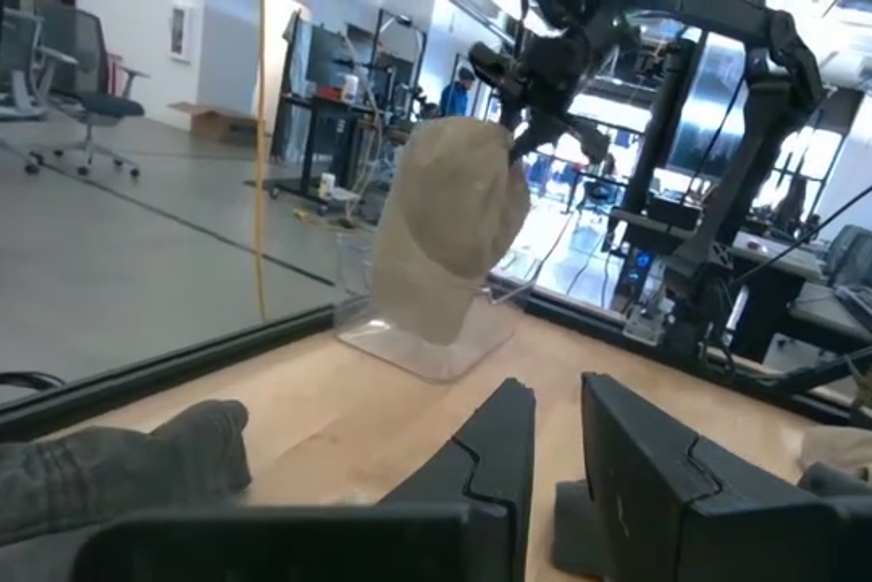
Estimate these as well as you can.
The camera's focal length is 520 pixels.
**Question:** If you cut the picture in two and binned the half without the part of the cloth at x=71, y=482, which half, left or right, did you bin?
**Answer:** Right.

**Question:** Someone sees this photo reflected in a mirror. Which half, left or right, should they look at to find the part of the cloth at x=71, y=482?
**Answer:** Right.

